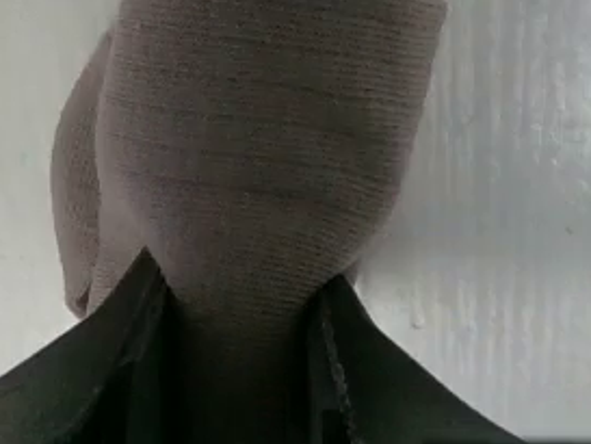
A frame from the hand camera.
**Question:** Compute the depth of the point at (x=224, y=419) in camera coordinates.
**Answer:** 0.084 m

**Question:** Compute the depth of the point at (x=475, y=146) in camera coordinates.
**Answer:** 0.152 m

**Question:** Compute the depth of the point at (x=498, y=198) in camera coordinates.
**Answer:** 0.154 m

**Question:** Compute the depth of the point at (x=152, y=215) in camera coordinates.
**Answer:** 0.120 m

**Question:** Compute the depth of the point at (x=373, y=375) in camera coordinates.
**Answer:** 0.092 m

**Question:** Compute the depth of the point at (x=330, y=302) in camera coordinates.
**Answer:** 0.117 m

